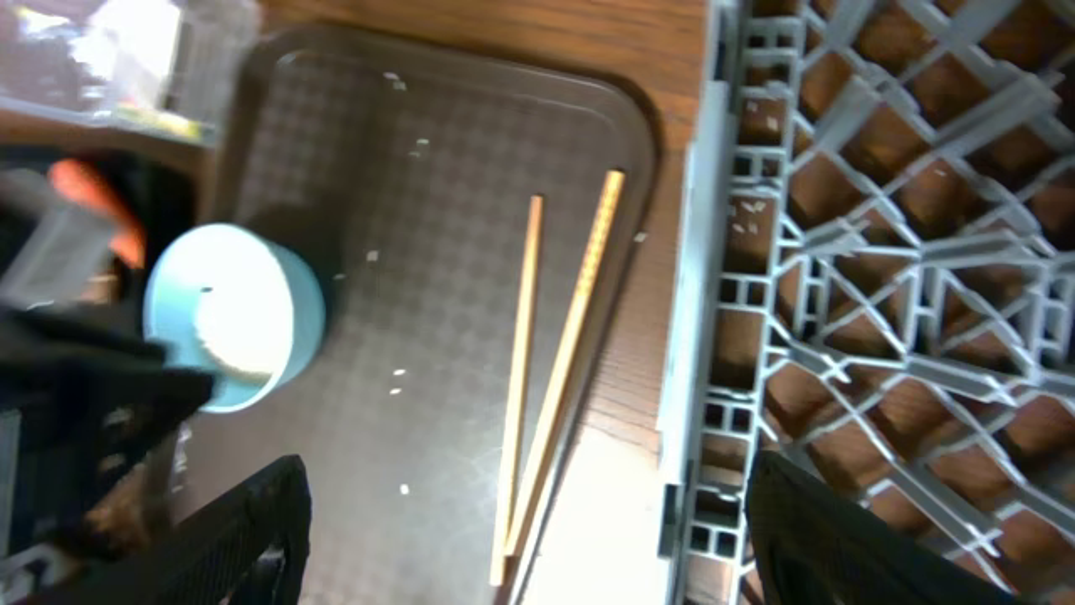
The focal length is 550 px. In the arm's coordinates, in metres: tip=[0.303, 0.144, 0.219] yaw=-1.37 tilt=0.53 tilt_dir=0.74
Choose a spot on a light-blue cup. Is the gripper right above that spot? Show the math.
Light-blue cup: pixel (214, 252)
Spot straight below the gripper: (648, 368)
Offset right in the image ≈ -0.287 m
Offset up in the image ≈ 0.070 m
Image right, in the arm's axes = (cos(yaw), sin(yaw)) = (cos(-1.37), sin(-1.37)) = (0.199, -0.980)
Image up, in the arm's axes = (-sin(yaw), cos(yaw)) = (0.980, 0.199)
Move = offset right · image right + offset up · image up = -0.287 · (0.199, -0.980) + 0.070 · (0.980, 0.199) = (0.011, 0.295) m
Target = tip + move = (0.303, 0.144) + (0.011, 0.295) = (0.314, 0.439) m
Distance to move = √(0.011² + 0.295²) = 0.295 m
Lined up (within 0.02 m)? 0.295 ≥ 0.02, so no
